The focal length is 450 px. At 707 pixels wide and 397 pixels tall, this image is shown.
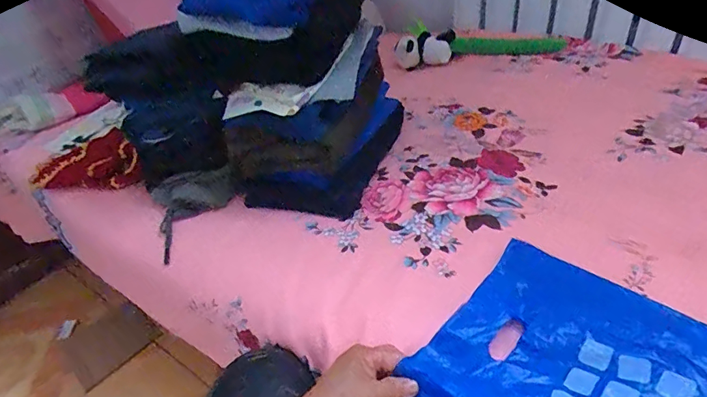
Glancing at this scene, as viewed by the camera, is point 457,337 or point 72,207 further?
point 72,207

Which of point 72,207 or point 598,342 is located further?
point 72,207

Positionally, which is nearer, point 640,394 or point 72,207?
point 640,394

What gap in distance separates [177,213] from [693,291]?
695 mm

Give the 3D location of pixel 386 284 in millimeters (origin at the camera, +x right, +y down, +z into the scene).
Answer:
(40, 104, 544)

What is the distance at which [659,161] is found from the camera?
67.0cm

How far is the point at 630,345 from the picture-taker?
0.427m

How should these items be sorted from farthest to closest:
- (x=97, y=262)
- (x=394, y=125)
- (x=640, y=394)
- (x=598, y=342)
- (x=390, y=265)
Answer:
(x=97, y=262)
(x=394, y=125)
(x=390, y=265)
(x=598, y=342)
(x=640, y=394)

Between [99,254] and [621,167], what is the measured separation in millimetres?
1067

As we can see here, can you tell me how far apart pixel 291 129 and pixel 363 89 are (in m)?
0.136

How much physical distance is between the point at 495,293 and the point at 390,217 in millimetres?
187

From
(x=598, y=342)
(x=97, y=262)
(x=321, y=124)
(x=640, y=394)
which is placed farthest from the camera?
(x=97, y=262)

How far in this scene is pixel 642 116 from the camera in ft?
2.486

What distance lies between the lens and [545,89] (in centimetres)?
83.4

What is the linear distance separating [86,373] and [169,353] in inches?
6.58

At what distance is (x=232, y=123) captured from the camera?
61.1 centimetres

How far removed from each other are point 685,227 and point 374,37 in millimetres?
495

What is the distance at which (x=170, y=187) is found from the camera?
0.691m

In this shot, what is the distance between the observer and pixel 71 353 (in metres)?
0.978

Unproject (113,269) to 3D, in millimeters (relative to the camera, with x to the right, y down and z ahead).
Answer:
(-586, 174, 1104)

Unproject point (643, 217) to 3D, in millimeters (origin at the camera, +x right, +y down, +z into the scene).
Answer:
(372, 24, 579)

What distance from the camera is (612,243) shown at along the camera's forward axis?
54.5 cm

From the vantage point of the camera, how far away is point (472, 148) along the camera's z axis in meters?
0.737
